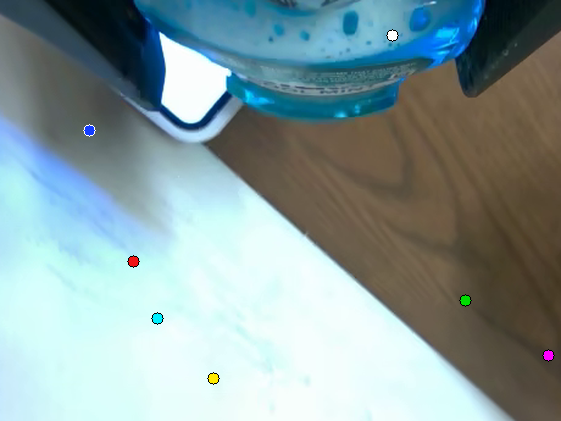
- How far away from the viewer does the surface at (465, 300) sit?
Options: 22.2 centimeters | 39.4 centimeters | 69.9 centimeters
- 39.4 centimeters
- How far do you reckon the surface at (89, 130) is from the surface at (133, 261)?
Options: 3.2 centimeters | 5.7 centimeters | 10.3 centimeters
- 10.3 centimeters
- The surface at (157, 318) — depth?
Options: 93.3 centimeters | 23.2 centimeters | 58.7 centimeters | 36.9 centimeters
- 23.2 centimeters
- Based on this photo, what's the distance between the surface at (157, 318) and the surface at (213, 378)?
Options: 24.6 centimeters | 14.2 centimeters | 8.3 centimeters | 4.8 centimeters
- 4.8 centimeters
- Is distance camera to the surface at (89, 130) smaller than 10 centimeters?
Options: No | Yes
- No
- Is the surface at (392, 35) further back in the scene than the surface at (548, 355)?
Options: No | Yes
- No
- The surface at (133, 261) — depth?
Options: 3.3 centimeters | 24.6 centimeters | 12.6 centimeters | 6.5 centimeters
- 24.6 centimeters
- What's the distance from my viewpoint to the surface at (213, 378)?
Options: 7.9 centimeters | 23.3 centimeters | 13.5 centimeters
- 23.3 centimeters
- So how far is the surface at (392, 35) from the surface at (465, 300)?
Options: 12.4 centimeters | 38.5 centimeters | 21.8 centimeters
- 38.5 centimeters
